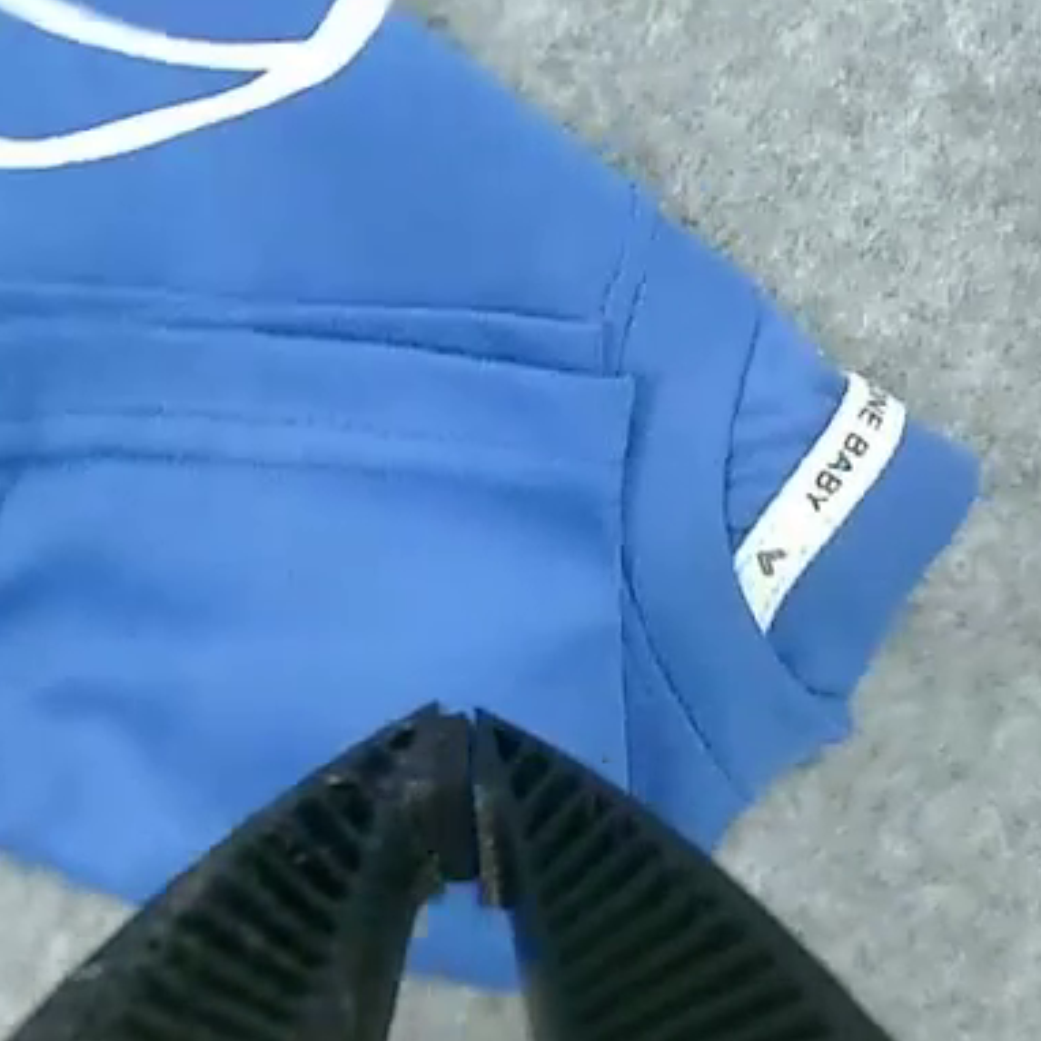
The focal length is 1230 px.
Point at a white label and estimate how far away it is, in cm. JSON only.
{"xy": [846, 461], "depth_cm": 18.6}
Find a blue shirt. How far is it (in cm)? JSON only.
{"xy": [173, 388], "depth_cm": 17.3}
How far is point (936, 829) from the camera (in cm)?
22.9
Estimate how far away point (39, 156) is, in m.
0.167
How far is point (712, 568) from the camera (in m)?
0.190
